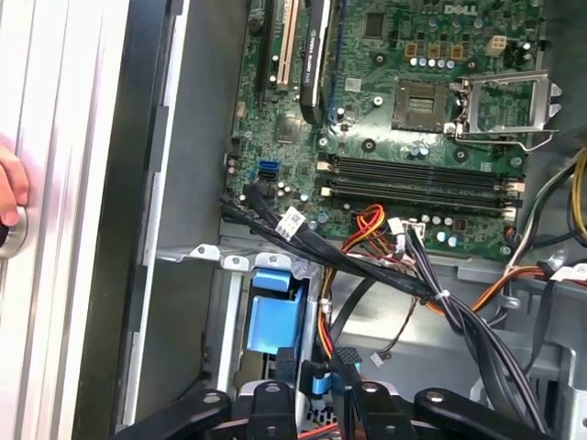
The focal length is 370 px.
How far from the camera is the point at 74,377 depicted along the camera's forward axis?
1.187ft

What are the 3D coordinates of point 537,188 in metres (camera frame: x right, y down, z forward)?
(0.204, -0.029, 0.298)

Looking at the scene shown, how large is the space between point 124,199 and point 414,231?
196 mm

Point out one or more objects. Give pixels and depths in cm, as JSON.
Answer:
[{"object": "motherboard", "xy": [413, 138], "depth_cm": 30.5}, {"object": "light blue plug", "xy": [315, 379], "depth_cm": 14.9}, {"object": "disk", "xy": [275, 311], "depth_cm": 17.4}]

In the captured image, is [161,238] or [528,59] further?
[528,59]

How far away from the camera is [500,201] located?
0.917ft

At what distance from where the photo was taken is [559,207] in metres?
0.294

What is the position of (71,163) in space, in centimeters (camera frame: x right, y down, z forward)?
(-22.3, -6.2, 36.8)

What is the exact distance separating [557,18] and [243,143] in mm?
270

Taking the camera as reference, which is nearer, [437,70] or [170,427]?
[170,427]

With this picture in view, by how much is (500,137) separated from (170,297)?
27.8cm

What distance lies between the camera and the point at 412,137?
0.305 meters

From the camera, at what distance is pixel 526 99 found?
0.292 meters

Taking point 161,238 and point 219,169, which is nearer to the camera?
point 161,238

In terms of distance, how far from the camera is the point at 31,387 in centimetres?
36.7

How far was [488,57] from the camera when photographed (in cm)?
29.7

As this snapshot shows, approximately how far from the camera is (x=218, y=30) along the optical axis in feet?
0.875

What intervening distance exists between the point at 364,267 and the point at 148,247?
0.140 m
